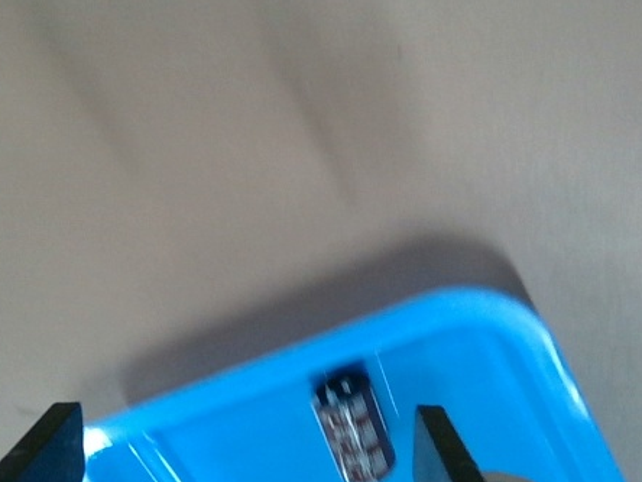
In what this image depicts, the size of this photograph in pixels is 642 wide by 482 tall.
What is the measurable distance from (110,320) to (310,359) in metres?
0.121

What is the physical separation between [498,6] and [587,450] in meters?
0.182

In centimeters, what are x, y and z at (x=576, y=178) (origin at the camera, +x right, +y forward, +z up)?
(10.2, 23.0, 2.5)

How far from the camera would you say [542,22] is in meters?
0.210

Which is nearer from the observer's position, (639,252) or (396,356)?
(639,252)

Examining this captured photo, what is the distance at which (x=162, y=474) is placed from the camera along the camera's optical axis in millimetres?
328

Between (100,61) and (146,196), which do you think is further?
(146,196)

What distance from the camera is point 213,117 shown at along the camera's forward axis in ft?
0.803

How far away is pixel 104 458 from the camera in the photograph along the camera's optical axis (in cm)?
31.0

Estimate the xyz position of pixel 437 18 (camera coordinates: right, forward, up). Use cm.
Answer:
(4.4, 21.5, 8.6)

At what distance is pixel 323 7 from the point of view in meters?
0.220

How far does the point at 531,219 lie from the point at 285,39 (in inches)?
4.98

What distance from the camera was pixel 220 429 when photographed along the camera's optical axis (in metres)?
0.308

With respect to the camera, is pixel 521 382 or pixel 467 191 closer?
pixel 467 191

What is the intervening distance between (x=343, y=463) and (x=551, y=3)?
0.214 m

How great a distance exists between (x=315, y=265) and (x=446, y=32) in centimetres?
11.5

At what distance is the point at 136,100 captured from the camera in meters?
0.247

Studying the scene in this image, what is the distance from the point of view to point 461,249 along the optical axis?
0.250 metres

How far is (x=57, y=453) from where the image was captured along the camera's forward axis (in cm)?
13.2

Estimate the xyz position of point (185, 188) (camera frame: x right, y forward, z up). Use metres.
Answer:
(-0.064, 0.260, 0.025)

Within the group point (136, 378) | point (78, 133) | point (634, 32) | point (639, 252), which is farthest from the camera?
point (136, 378)

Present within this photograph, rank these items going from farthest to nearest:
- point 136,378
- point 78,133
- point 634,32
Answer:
point 136,378 → point 78,133 → point 634,32

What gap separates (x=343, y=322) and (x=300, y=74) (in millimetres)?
118
